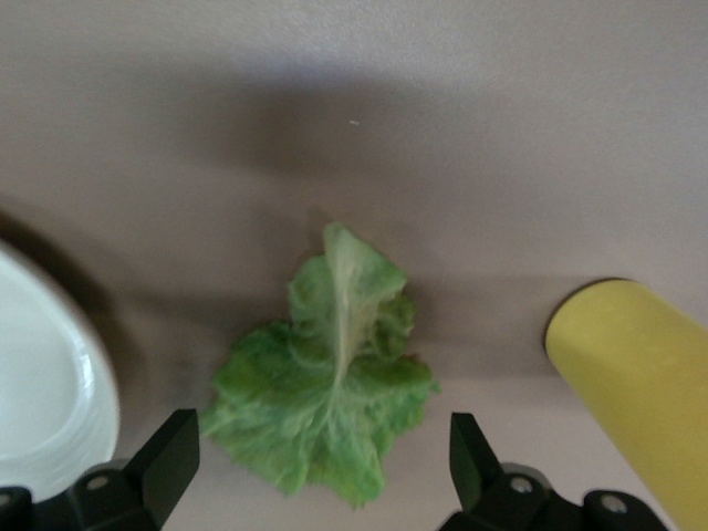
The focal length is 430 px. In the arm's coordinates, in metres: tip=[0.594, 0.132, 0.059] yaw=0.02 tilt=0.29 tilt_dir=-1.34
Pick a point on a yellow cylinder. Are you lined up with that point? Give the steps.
Yellow cylinder: at (641, 386)
Where the gripper would land: (327, 355)
Offset right in the image ≈ 0.124 m
Offset up in the image ≈ 0.010 m (measured parallel to the ground, though from here the point appears below the landing spot)
Image right, in the arm's axes = (cos(yaw), sin(yaw)) = (cos(0.02), sin(0.02)) = (1.000, 0.020)
Image up, in the arm's axes = (-sin(yaw), cos(yaw)) = (-0.020, 1.000)
Move = offset right × image right + offset up × image up = 0.124 × (1.000, 0.020) + 0.010 × (-0.020, 1.000) = (0.124, 0.012) m
Target = tip + move = (0.594, 0.132) + (0.124, 0.012) = (0.718, 0.144) m
Distance to move = √(0.124² + 0.012²) = 0.125 m
Lined up (within 0.02 m)? 0.125 ≥ 0.02, so no
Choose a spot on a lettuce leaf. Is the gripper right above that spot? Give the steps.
Lettuce leaf: at (328, 375)
Where the gripper would land: (327, 355)
Offset right in the image ≈ 0.000 m
Offset up in the image ≈ -0.012 m
Image right, in the arm's axes = (cos(yaw), sin(yaw)) = (cos(0.02), sin(0.02)) = (1.000, 0.020)
Image up, in the arm's axes = (-sin(yaw), cos(yaw)) = (-0.020, 1.000)
Move = offset right × image right + offset up × image up = 0.000 × (1.000, 0.020) + (-0.012) × (-0.020, 1.000) = (0.000, -0.012) m
Target = tip + move = (0.594, 0.132) + (0.000, -0.012) = (0.594, 0.120) m
Distance to move = √(0.000² + (-0.012)²) = 0.012 m
Lined up (within 0.02 m)? 0.012 < 0.02, so yes
